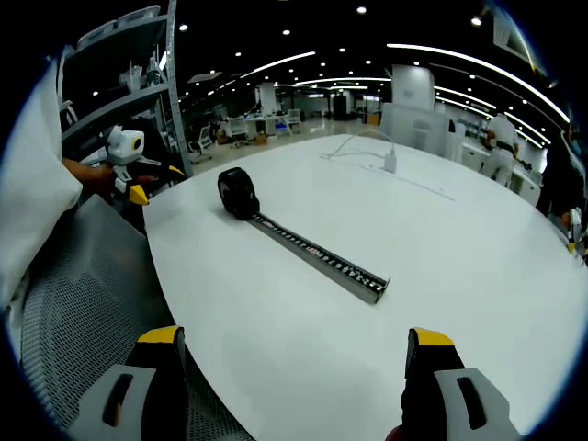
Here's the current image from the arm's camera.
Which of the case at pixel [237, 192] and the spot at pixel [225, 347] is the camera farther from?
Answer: case at pixel [237, 192]
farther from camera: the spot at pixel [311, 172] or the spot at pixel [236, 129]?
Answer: spot at pixel [236, 129]
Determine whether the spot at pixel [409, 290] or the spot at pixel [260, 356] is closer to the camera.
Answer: spot at pixel [260, 356]
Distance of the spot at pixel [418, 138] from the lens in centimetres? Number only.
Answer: 87.7
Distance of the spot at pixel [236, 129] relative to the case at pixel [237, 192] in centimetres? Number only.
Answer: 450.8
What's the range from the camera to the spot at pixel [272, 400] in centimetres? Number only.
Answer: 11.7
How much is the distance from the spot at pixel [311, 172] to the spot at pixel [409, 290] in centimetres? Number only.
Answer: 37.3
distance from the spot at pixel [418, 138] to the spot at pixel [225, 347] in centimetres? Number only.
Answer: 125.6
